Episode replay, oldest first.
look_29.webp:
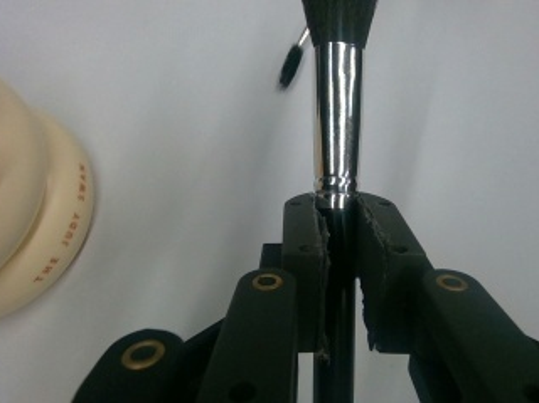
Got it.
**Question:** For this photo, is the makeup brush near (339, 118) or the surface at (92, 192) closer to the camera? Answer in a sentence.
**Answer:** Of the makeup brush near (339, 118) and the surface at (92, 192), the lower depth value goes to the makeup brush near (339, 118).

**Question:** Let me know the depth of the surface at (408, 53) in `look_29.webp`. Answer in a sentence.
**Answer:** The photo places the surface at (408, 53) in `look_29.webp` at a depth of 20.0 cm.

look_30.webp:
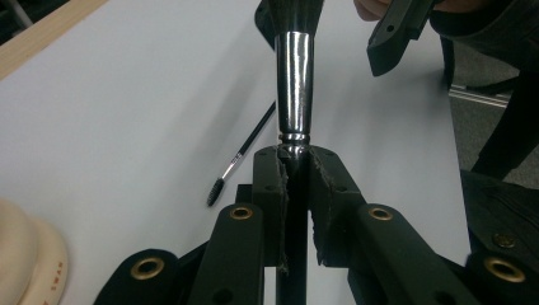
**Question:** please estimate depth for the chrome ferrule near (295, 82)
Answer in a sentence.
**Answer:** Measured from the camera, the chrome ferrule near (295, 82) is 9.5 cm away.

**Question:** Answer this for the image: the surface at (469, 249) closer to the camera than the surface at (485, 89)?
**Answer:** yes

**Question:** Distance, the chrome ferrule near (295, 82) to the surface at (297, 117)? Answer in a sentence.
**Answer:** Measured in 3D, the distance from the chrome ferrule near (295, 82) to the surface at (297, 117) is 1.2 cm.

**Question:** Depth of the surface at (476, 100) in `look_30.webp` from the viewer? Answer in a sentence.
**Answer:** Looking through the camera, the surface at (476, 100) in `look_30.webp` is about 118.8 cm away.

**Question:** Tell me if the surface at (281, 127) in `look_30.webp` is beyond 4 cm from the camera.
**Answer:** yes

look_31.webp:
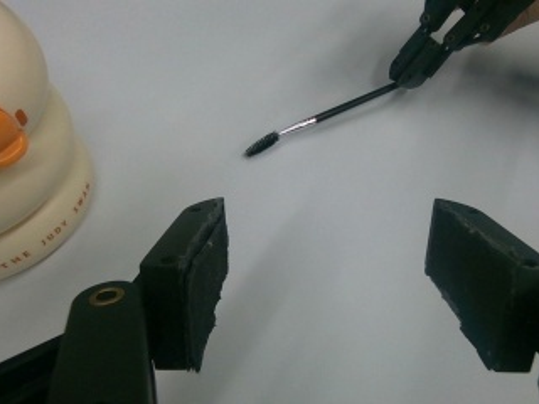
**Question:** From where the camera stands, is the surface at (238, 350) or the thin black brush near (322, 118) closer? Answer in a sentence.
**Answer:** Comparing how far the surface at (238, 350) and the thin black brush near (322, 118) are from the camera, the nearer is the surface at (238, 350).

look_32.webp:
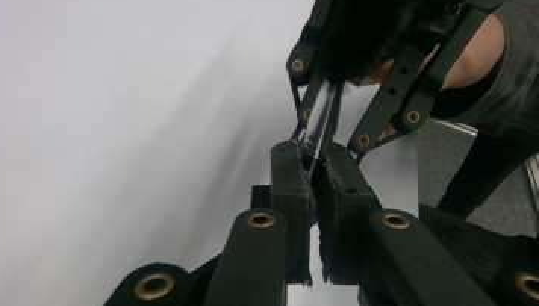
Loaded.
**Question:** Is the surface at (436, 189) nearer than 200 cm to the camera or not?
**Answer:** yes

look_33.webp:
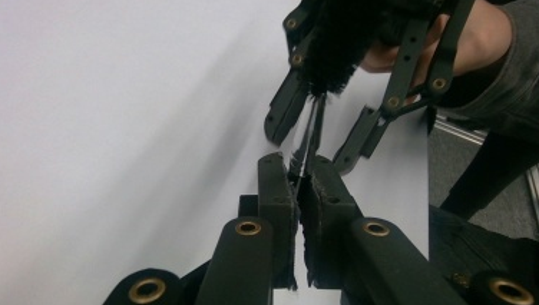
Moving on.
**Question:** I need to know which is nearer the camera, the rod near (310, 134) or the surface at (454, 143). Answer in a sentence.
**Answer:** Of the rod near (310, 134) and the surface at (454, 143), nearest the camera position is the rod near (310, 134).

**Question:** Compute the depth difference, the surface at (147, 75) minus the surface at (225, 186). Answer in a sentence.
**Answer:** Compared with the surface at (225, 186), the surface at (147, 75) is farther from the lens by 5.9 cm.

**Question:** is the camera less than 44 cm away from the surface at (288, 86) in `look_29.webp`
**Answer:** yes

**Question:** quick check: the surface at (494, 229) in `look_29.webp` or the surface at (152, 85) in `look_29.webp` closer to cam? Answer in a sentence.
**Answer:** Between the surface at (152, 85) in `look_29.webp` and the surface at (494, 229) in `look_29.webp`, the nearer to the camera turns out to be the surface at (494, 229) in `look_29.webp`.

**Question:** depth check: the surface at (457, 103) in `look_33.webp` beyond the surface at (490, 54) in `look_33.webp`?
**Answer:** yes

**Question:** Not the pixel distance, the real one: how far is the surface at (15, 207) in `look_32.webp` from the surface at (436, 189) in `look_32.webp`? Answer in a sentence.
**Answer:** The 3D distance between the surface at (15, 207) in `look_32.webp` and the surface at (436, 189) in `look_32.webp` comes to 113.8 cm.

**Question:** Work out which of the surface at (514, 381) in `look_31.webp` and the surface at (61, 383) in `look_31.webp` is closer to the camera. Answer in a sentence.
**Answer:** Out of the surface at (514, 381) in `look_31.webp` and the surface at (61, 383) in `look_31.webp`, closest to the camera is the surface at (61, 383) in `look_31.webp`.

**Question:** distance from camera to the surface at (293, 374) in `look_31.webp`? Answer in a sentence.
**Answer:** From where the picture was taken, the surface at (293, 374) in `look_31.webp` is about 17.9 cm away.

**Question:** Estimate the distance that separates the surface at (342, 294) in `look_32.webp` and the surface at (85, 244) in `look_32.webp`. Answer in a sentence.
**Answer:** The segment joining the surface at (342, 294) in `look_32.webp` and the surface at (85, 244) in `look_32.webp` has a length of 17.5 cm.

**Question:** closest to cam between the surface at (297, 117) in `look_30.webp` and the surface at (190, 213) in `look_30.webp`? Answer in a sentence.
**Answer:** Of the surface at (297, 117) in `look_30.webp` and the surface at (190, 213) in `look_30.webp`, the shallower in depth is the surface at (297, 117) in `look_30.webp`.

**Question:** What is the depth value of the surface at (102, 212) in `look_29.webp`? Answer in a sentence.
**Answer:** The camera is separated from the surface at (102, 212) in `look_29.webp` by 18.9 cm.

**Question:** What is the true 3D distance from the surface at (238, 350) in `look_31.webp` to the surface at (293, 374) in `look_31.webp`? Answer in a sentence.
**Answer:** A string stretched from the surface at (238, 350) in `look_31.webp` to the surface at (293, 374) in `look_31.webp` would measure 3.0 cm.

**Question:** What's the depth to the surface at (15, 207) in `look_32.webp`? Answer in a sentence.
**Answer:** The estimated depth of the surface at (15, 207) in `look_32.webp` from the camera is 22.4 cm.

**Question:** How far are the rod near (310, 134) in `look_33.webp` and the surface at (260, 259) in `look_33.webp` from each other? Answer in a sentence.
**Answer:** As the crow flies, the rod near (310, 134) in `look_33.webp` to the surface at (260, 259) in `look_33.webp` is 4.3 cm.

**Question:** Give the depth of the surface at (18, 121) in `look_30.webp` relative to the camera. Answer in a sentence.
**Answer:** The camera sees the surface at (18, 121) in `look_30.webp` at a depth of 28.3 cm.

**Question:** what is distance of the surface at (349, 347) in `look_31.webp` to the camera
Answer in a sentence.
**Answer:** The range from the camera to the surface at (349, 347) in `look_31.webp` is 18.9 cm.

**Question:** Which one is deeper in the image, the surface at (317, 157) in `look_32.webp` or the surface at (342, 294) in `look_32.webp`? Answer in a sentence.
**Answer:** Between the surface at (342, 294) in `look_32.webp` and the surface at (317, 157) in `look_32.webp`, the one lying at greater depth is the surface at (342, 294) in `look_32.webp`.

